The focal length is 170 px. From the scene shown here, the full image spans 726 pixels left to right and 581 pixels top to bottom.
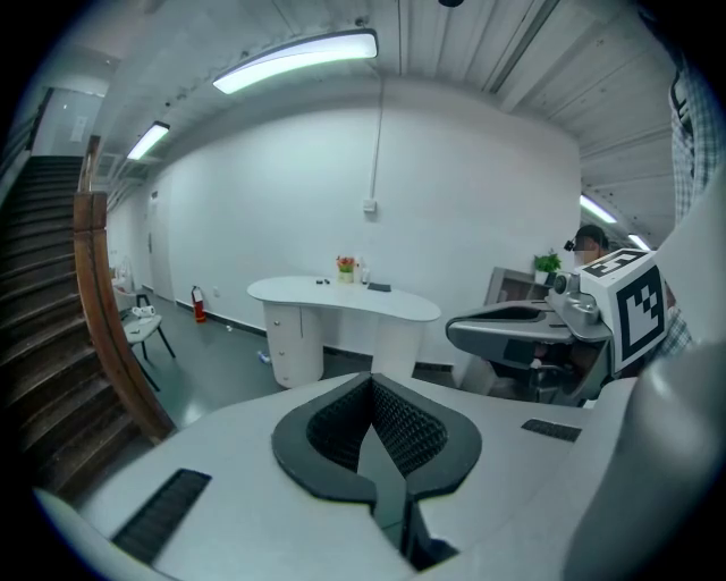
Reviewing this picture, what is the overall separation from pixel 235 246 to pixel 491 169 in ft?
7.725

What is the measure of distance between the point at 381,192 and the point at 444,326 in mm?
1159

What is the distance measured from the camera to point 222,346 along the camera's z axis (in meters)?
1.403

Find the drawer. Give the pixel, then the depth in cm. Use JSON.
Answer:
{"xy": [295, 322], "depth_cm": 94.3}

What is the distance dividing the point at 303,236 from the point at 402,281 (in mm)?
868

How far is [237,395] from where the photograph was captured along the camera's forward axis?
958 mm

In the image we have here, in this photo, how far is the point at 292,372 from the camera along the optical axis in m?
1.045

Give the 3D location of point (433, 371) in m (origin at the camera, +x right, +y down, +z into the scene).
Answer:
(0.636, 0.781, 1.450)

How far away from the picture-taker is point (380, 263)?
49.94 inches

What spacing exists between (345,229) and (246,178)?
3.742 feet

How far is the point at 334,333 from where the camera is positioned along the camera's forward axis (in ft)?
4.910

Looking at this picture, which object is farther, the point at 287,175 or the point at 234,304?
the point at 234,304

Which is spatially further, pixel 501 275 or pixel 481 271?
pixel 481 271

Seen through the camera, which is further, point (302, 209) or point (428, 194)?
point (302, 209)

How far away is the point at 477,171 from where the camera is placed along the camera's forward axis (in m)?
0.973

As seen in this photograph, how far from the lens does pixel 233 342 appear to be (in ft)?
4.930

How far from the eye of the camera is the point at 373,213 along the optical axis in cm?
118.5

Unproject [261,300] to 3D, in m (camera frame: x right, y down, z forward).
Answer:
(-0.541, 0.061, 0.807)

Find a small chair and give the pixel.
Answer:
(143, 329)
